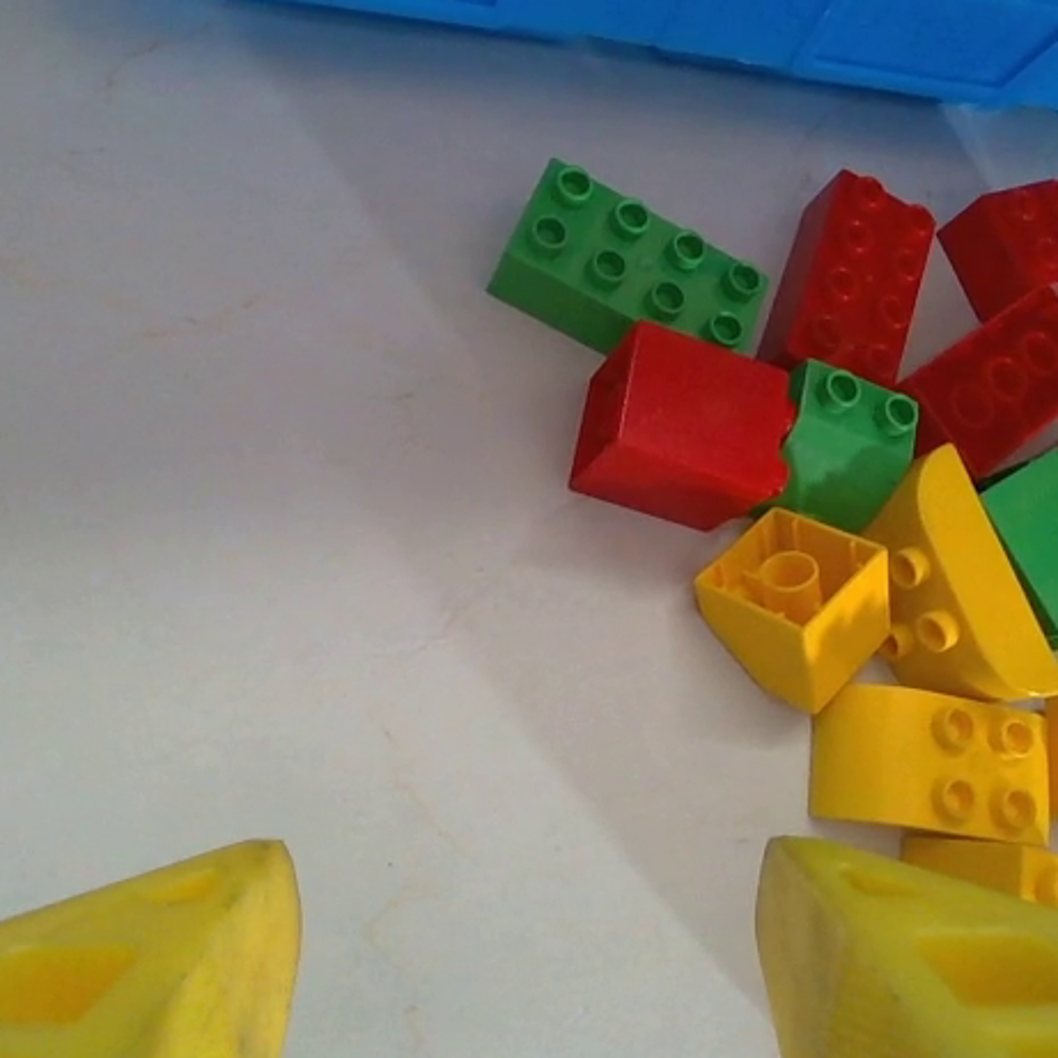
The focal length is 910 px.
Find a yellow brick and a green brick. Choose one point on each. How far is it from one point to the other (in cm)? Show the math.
Yellow brick: pixel (795, 597), depth ≈ 20.5 cm
Green brick: pixel (590, 265), depth ≈ 21.1 cm
Difference in the image plane ≈ 9.0 cm
Depth difference = 21.1 - 20.5 = 0.6 cm
Straight-line distance = sqrt(difference in the image plane^2 + depth difference^2) = sqrt(9.0^2 + 0.6^2) = 9.0 cm
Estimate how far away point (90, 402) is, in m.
0.194
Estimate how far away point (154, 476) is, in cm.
19.4
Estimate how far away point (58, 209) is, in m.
0.203
